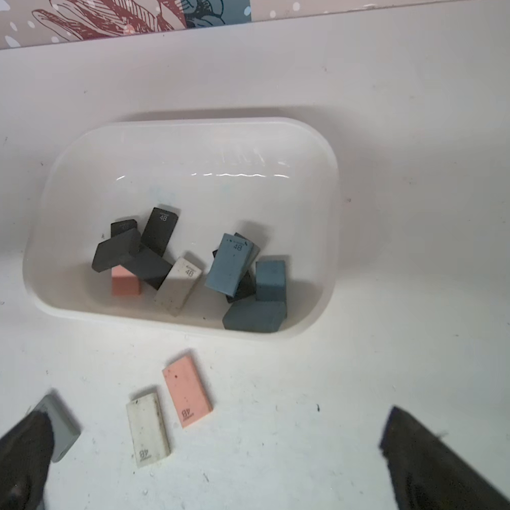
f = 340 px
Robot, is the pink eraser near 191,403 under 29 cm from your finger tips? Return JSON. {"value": true}
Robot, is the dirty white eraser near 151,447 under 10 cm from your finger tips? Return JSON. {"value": false}
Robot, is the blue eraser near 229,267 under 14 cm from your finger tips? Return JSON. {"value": false}
